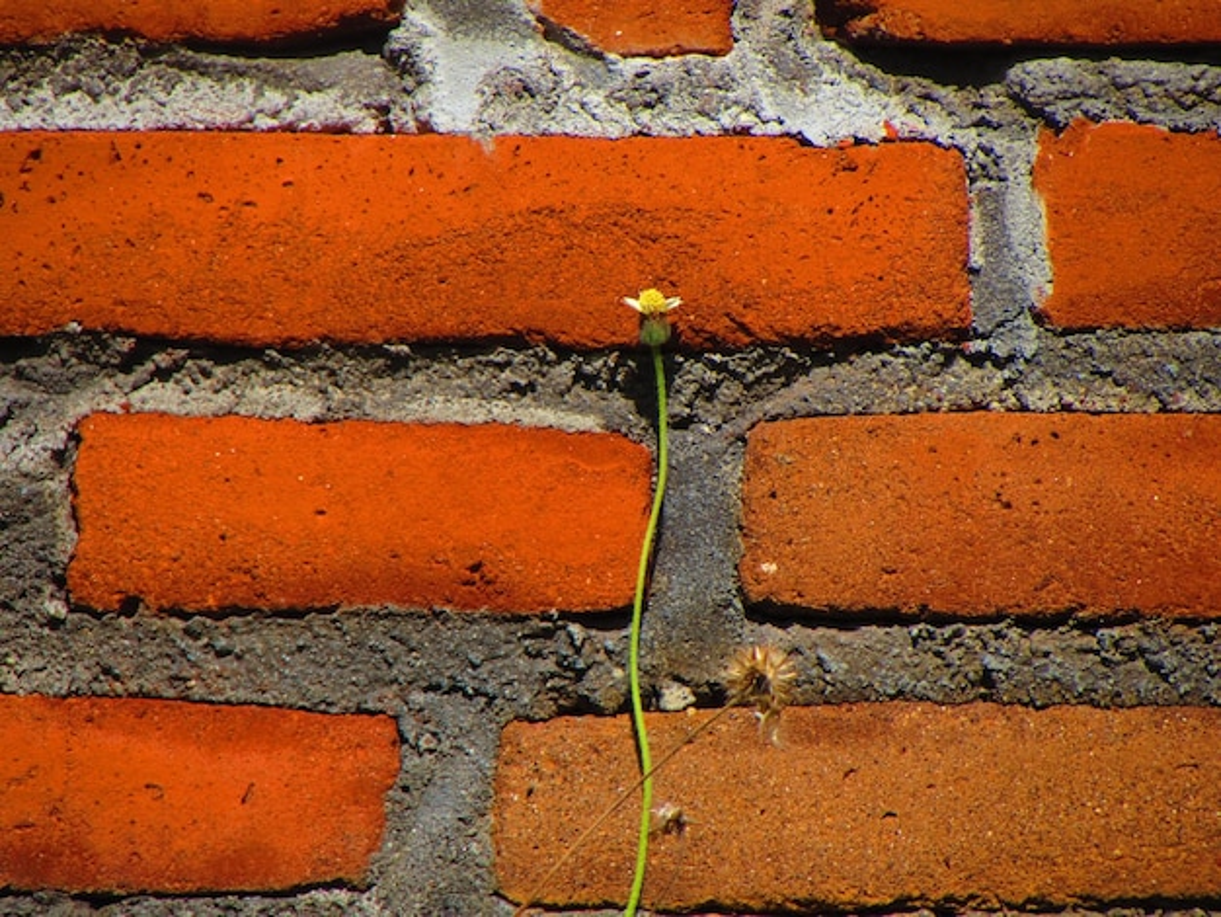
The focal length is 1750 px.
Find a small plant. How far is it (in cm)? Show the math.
Location: (742, 676)
Edges: (630, 916), (677, 301)
Size in pixels = √((677 - 630)² + (916 - 301)²) = 617 px
Physical size ≈ 14.4 cm
Distance from the camera = focal length × physical size / size in pixels = 1750 × 14.4 / 617 = 40.8 cm
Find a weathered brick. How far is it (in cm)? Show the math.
Location: (354, 514)
Edges: (77, 510), (642, 518)
Size in pixels = √((642 - 77)² + (518 - 510)²) = 565 px
Physical size ≈ 13.2 cm
Distance from the camera = focal length × physical size / size in pixels = 1750 × 13.2 / 565 = 40.9 cm
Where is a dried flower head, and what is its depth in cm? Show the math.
Location: (761, 683)
Edges: (755, 646), (773, 742)
Size in pixels = √((773 - 755)² + (742 - 646)²) = 98 px
Physical size ≈ 2.3 cm
Distance from the camera = focal length × physical size / size in pixels = 1750 × 2.3 / 98 = 41.1 cm
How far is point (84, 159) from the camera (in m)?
0.413
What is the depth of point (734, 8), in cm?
41.8
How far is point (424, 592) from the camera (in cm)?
40.9
